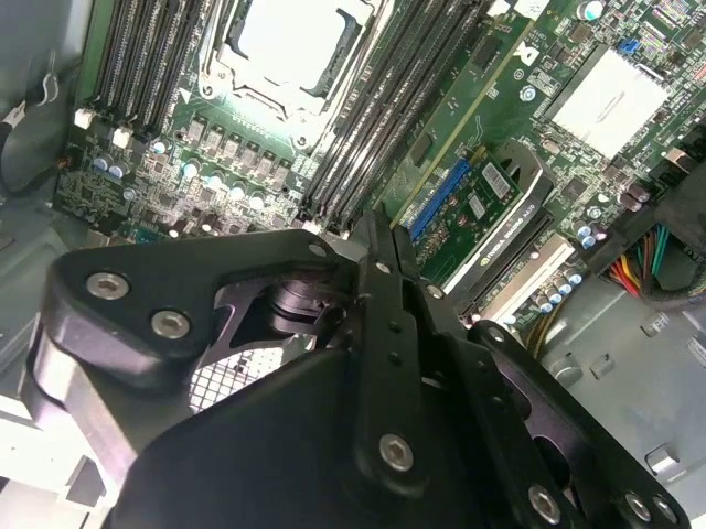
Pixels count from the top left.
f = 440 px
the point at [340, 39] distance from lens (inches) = 8.4
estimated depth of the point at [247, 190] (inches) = 10.4
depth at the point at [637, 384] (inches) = 9.2
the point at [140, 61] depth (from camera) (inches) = 8.8
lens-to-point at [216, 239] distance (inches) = 4.0
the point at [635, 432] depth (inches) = 8.8
